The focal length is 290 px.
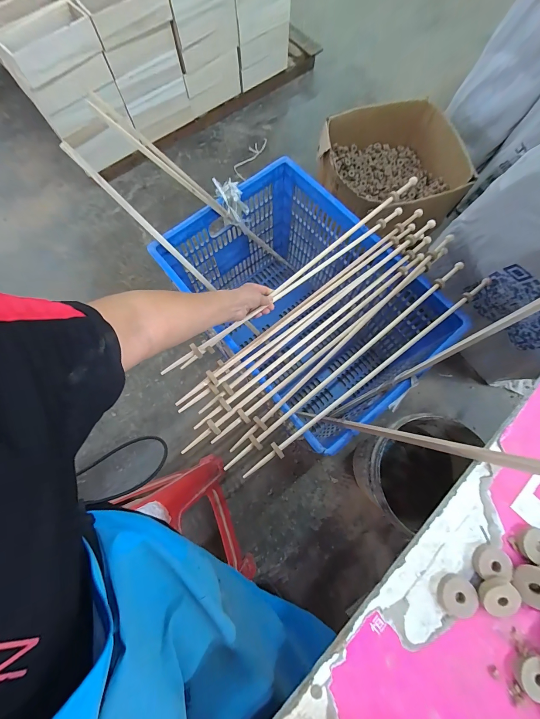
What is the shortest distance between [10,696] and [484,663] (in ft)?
1.285

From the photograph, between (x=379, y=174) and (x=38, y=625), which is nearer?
(x=38, y=625)

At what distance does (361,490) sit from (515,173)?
33.63 inches

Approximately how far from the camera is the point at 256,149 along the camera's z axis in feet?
4.113

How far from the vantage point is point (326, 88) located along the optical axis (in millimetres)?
1299

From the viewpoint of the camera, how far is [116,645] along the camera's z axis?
0.277 m

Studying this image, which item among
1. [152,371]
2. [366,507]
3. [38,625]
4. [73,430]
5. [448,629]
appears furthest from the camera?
[152,371]

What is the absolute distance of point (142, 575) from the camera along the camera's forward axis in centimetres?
32.2

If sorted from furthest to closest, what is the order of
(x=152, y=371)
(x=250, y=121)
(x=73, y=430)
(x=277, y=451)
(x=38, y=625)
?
1. (x=250, y=121)
2. (x=152, y=371)
3. (x=277, y=451)
4. (x=73, y=430)
5. (x=38, y=625)

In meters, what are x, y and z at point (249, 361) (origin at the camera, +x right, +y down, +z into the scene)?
(-0.044, 0.003, 0.626)

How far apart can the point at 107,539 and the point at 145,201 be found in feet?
4.389

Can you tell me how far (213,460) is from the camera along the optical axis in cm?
94.1

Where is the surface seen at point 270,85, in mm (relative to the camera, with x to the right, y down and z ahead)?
(3, -1219, 1277)

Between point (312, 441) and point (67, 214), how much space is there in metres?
1.427

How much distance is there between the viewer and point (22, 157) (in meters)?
1.309

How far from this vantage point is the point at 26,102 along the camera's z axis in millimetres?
1323

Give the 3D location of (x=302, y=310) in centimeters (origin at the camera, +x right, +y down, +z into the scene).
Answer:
(7.3, -10.8, 63.9)

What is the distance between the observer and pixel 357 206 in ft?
2.824

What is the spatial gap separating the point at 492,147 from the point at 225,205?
0.974m

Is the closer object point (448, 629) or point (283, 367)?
point (448, 629)

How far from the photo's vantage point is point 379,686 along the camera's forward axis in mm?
280

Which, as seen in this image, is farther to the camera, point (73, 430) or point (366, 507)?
point (366, 507)

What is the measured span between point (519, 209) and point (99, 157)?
1.387 meters
